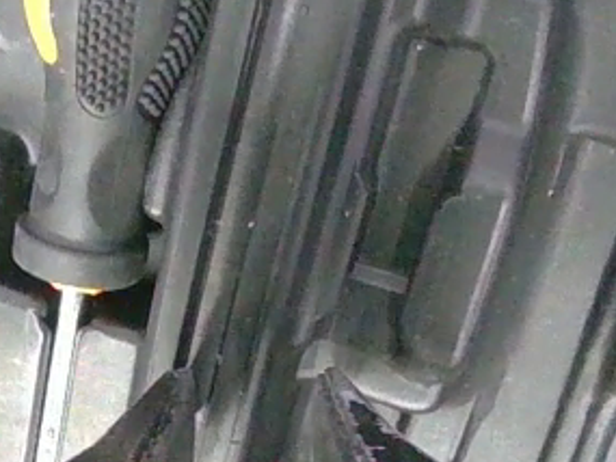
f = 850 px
Q: How far off is the spot at 413,411 from whoever took this picture?
A: The photo places the spot at 413,411 at a depth of 14.9 centimeters.
Q: How far from the camera would you say the spot at 405,143 is?
A: The z-distance from the camera to the spot at 405,143 is 14.2 centimeters.
Q: How far back from the lens is the spot at 132,216?
A: Looking through the camera, the spot at 132,216 is about 14.1 centimeters away.
Q: Give an estimate of the distance between the spot at 413,411 and the spot at 405,143.
A: The segment joining the spot at 413,411 and the spot at 405,143 has a length of 4.7 centimeters.
Q: Guess how far the spot at 560,106 is from the lens.
A: The spot at 560,106 has a depth from the camera of 14.4 centimeters.
